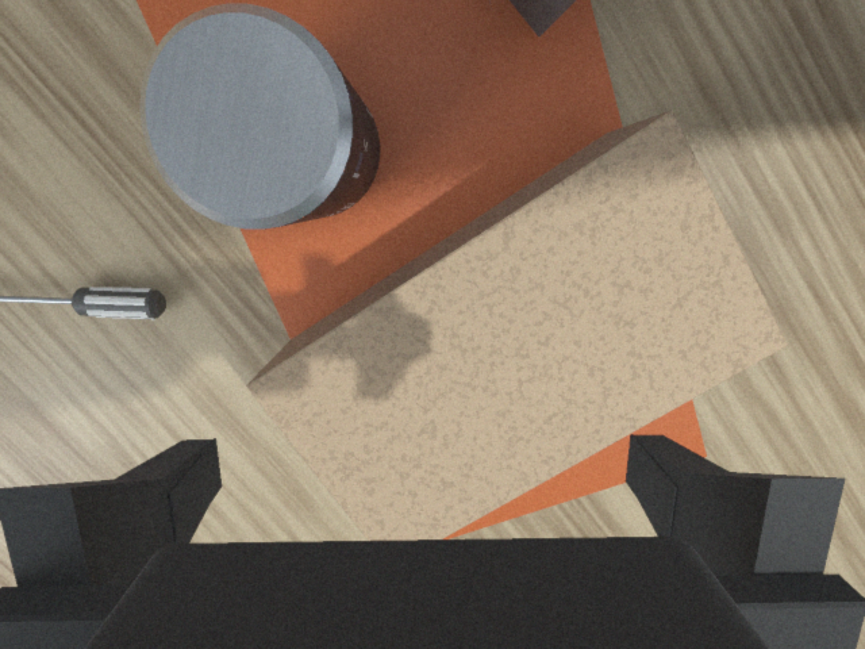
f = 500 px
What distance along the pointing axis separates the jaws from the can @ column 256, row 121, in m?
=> 0.082
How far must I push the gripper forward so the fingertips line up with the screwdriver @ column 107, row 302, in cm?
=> 17.7
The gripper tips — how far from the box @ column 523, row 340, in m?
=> 0.120
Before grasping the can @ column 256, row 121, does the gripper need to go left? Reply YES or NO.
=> YES
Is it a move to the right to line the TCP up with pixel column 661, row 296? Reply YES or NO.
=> YES
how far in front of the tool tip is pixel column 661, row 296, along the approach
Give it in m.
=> 0.111
